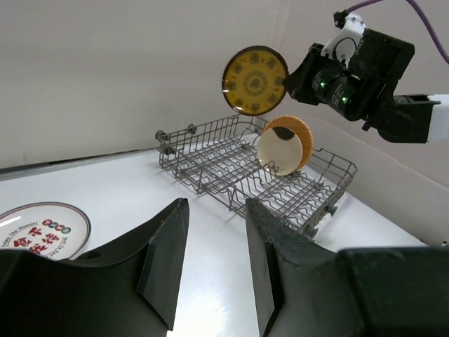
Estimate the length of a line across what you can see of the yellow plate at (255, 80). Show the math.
True size: about 14.7 cm
Opposite edges: (248, 115), (260, 46)
Apparent size = sqrt((260 - 248)^2 + (115 - 46)^2) = 70 px
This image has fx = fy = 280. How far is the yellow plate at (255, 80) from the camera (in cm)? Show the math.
Distance from the camera = focal length * true size / apparent size = 280 * 14.7 / 70 = 58.8 cm
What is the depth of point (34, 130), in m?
0.639
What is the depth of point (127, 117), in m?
0.773
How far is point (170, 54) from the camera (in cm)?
76.0
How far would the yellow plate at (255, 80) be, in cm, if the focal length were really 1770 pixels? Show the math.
Distance from the camera = focal length * true size / apparent size = 1770 * 14.7 / 70 = 371.7 cm
